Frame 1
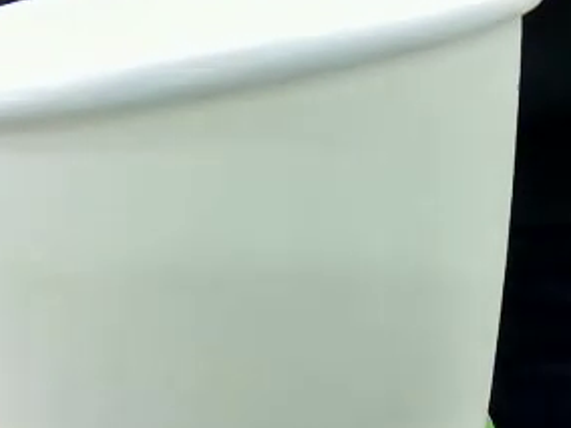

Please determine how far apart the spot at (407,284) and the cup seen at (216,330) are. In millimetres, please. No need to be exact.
approx 18 millimetres
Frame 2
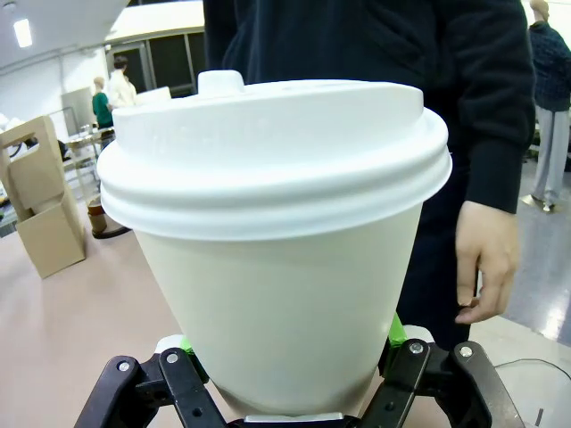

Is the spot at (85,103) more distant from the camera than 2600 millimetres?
yep
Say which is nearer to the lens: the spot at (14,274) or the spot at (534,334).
Going with the spot at (14,274).
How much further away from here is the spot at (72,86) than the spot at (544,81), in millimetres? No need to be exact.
2940 millimetres.
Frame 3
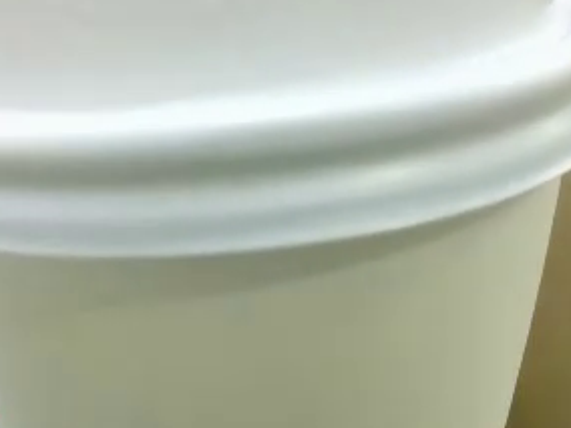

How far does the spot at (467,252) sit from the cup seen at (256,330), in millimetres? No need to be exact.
They're about 20 millimetres apart.
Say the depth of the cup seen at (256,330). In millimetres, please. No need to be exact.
Roughly 59 millimetres from the viewpoint.
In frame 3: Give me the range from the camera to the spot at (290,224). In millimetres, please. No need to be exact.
It's 53 millimetres away.
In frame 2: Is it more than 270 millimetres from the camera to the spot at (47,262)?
yep
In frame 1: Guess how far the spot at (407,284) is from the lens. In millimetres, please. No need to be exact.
Maybe 67 millimetres.
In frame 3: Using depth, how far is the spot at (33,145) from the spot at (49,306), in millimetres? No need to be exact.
15 millimetres
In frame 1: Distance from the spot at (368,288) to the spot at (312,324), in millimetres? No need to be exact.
Close to 6 millimetres.
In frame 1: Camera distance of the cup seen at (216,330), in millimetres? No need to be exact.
Looks like 63 millimetres.
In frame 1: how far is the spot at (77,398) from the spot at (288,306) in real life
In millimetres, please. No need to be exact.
23 millimetres
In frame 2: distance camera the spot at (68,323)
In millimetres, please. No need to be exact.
Close to 284 millimetres.
